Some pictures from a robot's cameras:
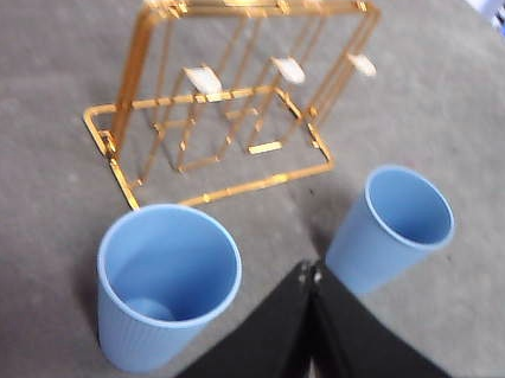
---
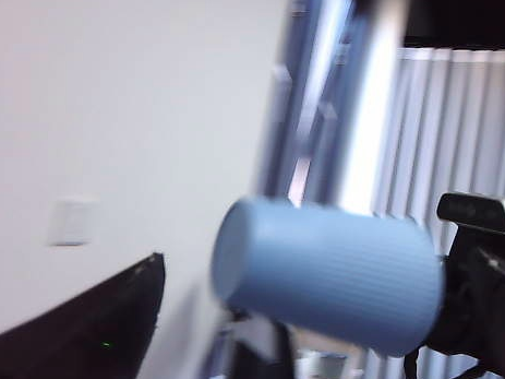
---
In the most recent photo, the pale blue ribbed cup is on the right.
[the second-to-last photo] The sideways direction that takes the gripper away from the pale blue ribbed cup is right.
